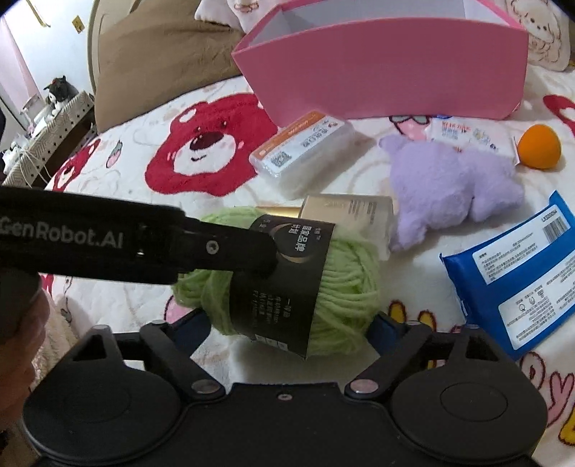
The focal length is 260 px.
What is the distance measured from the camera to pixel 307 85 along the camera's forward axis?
22.6 cm

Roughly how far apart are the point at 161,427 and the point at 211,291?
3.81 inches

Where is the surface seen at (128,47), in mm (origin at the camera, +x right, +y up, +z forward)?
(-393, 507, 439)

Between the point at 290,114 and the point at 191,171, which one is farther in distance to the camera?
the point at 191,171

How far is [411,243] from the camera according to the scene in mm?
161

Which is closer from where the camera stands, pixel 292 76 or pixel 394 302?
pixel 394 302

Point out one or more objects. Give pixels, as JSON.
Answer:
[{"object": "soft toy", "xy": [59, 92]}]

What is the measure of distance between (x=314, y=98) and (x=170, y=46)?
0.41m

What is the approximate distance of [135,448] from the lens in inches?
1.32

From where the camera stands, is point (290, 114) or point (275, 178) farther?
point (290, 114)

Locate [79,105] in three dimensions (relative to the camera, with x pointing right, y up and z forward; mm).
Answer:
(-1083, 760, 947)

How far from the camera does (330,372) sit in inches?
6.00

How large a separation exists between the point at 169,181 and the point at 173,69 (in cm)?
30.8

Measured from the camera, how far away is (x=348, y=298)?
0.400ft

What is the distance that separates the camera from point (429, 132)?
197 millimetres

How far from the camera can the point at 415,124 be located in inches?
8.96

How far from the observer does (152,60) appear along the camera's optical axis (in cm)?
43.0

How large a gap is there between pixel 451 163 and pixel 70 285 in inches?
18.11
